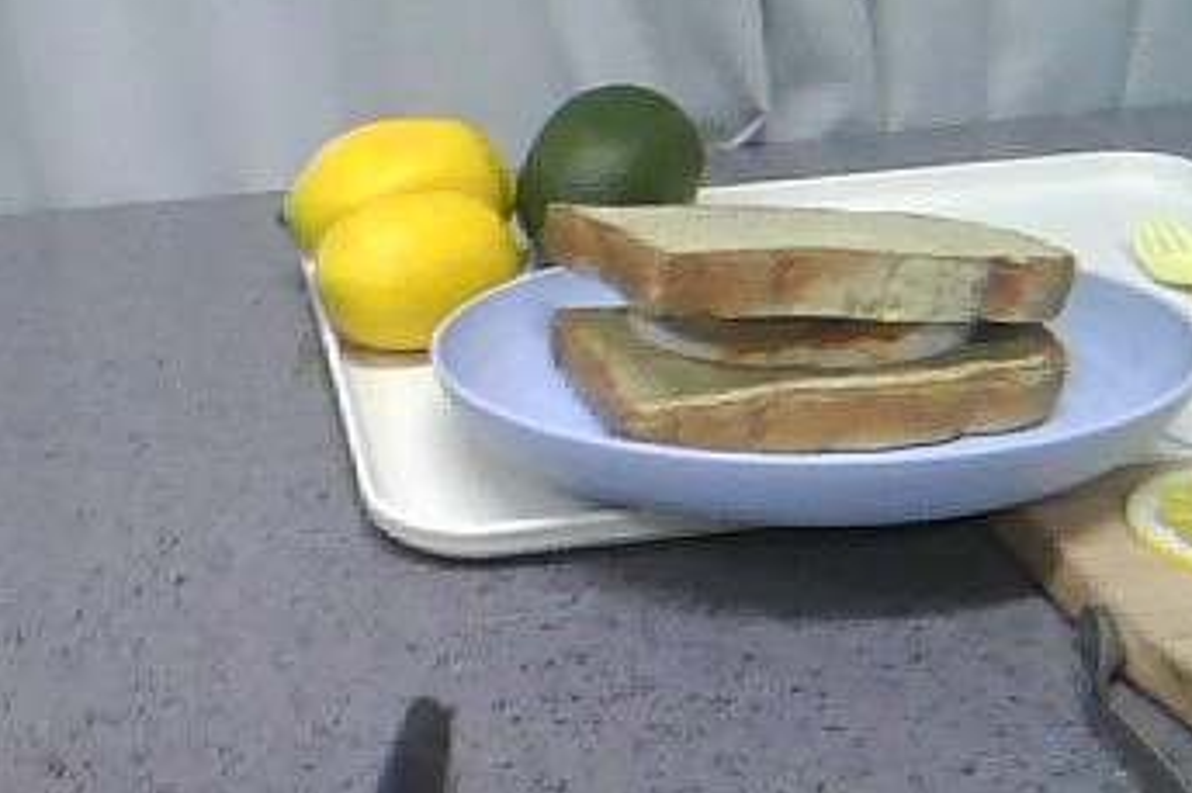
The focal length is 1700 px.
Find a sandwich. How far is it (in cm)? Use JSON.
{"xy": [781, 327], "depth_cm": 50.5}
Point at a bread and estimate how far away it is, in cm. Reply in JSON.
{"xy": [996, 386], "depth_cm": 48.9}
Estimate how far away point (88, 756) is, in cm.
41.9
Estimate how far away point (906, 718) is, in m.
0.414
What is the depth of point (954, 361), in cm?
49.6
